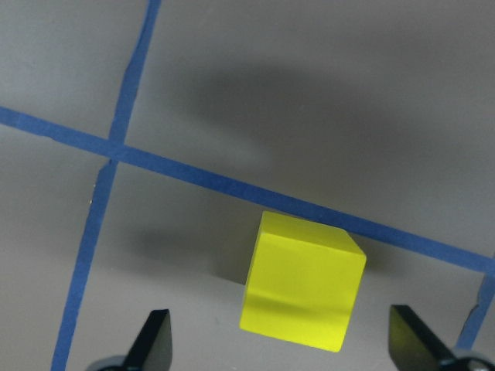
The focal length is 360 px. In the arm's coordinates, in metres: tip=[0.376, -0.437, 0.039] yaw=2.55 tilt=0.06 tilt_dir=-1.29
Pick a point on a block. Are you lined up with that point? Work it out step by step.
Block: pixel (301, 282)
Going straight down, the gripper lands at: (277, 315)
Error right in the picture: about 0.010 m
Error up in the picture: about 0.017 m
Picture right, in the arm's axes = (cos(yaw), sin(yaw)) = (cos(2.55), sin(2.55)) = (-0.830, 0.558)
Picture up, in the arm's axes = (-sin(yaw), cos(yaw)) = (-0.558, -0.830)
Move = error right * picture right + error up * picture up = 0.010 * (-0.830, 0.558) + 0.017 * (-0.558, -0.830) = (-0.018, -0.009) m
Goal = tip + move = (0.376, -0.437) + (-0.018, -0.009) = (0.358, -0.446) m
Length of the move = sqrt((-0.018)^2 + (-0.009)^2) = 0.02012 m
Lined up (within 0.02 m)? 0.02012 >= 0.02, so no
